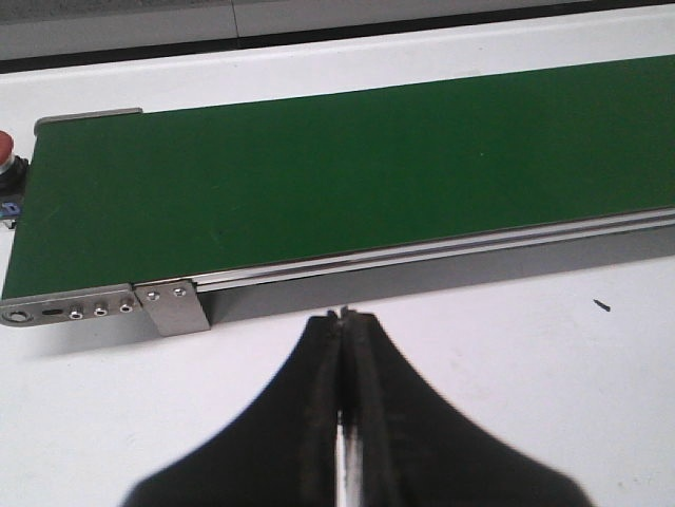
The spot at pixel (291, 170) and the spot at pixel (450, 238): distance? I need it in metres. No need to be exact. Tell me briefly. Answer: Around 0.12 metres, point to point.
At what distance from the camera does the spot at pixel (104, 397) appear? I need it in metres. No need to be exact. Answer in a sentence. Answer: I'd estimate 0.34 metres.
depth of the spot at pixel (291, 170)
I need it in metres. No need to be exact. Answer in a sentence. Answer: The spot at pixel (291, 170) sits about 0.36 metres away.
What's the camera depth reading for the spot at pixel (58, 373)? I need it in metres. No need to be exact. Tell me briefly. Answer: Looks like 0.35 metres.
